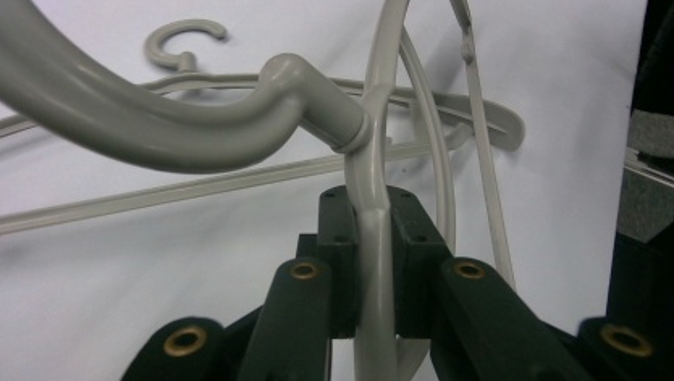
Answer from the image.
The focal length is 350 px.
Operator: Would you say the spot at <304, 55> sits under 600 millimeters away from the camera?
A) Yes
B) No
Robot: A) Yes
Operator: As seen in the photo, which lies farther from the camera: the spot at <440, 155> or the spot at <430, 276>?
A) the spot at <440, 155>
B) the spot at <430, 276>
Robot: A) the spot at <440, 155>
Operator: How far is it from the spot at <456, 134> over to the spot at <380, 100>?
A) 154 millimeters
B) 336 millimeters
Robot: A) 154 millimeters
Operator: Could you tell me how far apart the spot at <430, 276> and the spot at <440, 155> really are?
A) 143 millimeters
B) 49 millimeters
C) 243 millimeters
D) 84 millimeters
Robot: A) 143 millimeters
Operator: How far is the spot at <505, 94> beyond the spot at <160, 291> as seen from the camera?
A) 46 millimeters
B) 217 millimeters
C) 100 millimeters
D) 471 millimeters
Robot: C) 100 millimeters
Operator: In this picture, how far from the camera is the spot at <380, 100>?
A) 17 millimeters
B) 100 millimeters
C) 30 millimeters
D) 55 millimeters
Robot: B) 100 millimeters
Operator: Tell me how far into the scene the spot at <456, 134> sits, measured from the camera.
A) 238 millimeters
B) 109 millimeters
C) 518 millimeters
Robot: A) 238 millimeters
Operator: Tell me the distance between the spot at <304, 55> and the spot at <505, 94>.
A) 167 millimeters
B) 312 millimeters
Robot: A) 167 millimeters
